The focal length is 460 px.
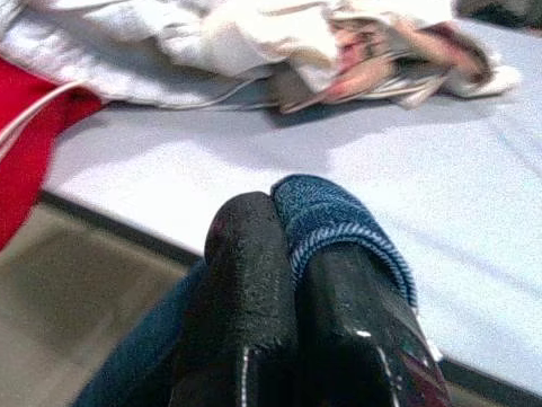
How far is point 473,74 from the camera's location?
0.395 metres

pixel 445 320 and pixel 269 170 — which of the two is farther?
pixel 269 170

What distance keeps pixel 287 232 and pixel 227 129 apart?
0.251m

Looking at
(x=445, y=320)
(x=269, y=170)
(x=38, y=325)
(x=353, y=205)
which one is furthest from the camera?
(x=38, y=325)

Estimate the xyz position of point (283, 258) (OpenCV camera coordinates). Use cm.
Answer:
(0.2, 0.8, 6.7)

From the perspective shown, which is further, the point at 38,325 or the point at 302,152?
the point at 38,325

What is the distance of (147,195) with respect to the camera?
0.255 meters

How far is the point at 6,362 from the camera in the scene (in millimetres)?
833

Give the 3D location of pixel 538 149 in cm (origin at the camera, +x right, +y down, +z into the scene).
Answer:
(20.4, -4.2, 35.6)

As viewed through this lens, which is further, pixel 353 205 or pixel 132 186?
pixel 132 186

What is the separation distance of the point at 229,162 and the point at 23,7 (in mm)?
150

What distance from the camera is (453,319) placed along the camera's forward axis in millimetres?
216

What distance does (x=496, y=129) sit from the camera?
37.4cm

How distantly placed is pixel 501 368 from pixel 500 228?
0.316ft

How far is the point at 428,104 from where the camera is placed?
0.390 meters

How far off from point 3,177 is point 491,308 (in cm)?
25.3

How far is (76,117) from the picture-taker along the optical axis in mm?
289

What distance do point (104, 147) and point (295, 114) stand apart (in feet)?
0.469

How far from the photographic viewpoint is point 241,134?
315 mm

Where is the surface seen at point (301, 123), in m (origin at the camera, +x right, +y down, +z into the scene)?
(0.022, -0.059, 0.337)

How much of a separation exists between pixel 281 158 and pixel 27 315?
0.822 metres

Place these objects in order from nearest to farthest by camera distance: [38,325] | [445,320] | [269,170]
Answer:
[445,320]
[269,170]
[38,325]

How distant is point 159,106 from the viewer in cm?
31.7
